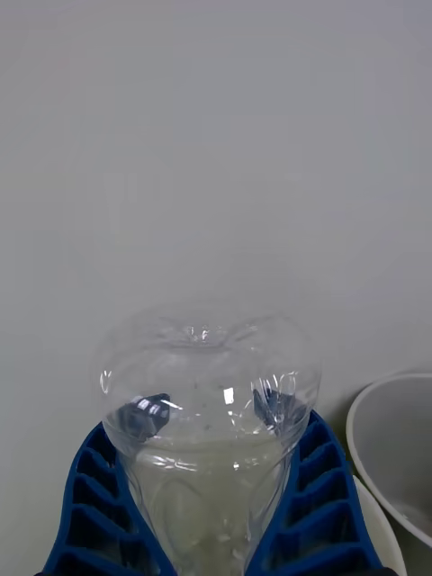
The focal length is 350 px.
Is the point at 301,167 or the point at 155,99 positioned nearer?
the point at 155,99

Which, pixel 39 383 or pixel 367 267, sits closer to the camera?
pixel 39 383

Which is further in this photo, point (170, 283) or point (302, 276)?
point (302, 276)

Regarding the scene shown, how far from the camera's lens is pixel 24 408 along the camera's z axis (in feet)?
0.88

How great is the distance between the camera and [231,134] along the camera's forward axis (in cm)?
26.4

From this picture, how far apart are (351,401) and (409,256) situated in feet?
0.59

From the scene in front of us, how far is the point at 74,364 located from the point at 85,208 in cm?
11.7

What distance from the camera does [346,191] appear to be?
0.31 metres

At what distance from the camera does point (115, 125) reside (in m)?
0.23

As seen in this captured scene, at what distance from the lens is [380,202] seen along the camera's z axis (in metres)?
0.33

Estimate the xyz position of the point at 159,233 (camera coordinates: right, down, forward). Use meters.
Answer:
(-0.041, -0.042, 0.265)

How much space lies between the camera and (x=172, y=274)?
276mm

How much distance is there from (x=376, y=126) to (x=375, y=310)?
0.18 metres

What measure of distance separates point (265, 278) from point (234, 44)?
0.581 ft

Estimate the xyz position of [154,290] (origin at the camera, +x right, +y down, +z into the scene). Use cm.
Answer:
(-4.7, 0.0, 27.4)

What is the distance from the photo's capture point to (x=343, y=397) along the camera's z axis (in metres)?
0.41

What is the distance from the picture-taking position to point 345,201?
31.3cm

